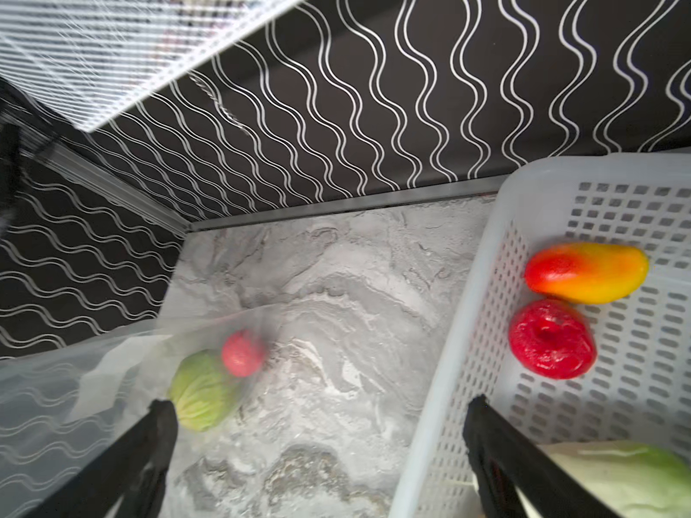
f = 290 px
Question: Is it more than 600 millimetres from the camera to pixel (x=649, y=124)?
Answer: No

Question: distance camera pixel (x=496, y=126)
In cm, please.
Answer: Depth: 34.0 centimetres.

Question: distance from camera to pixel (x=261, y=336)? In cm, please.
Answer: Estimated at 44.7 centimetres.

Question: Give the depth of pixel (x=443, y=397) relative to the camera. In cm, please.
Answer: I'd say 22.2 centimetres.

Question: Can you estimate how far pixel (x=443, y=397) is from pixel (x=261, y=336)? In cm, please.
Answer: I get 30.4 centimetres.

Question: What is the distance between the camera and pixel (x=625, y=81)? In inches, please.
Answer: Maybe 11.0 inches.

